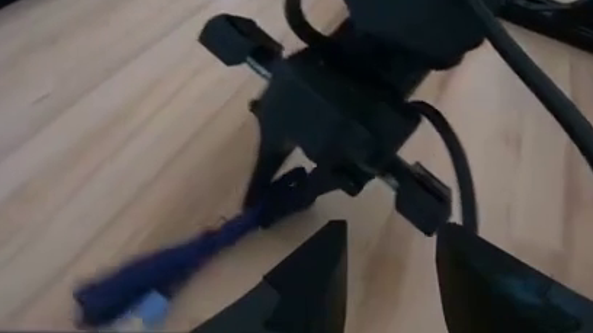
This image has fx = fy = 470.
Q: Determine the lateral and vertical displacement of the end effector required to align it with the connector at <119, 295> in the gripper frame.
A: left by 0.145 m; down by 0.105 m
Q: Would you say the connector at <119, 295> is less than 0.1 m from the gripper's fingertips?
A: no
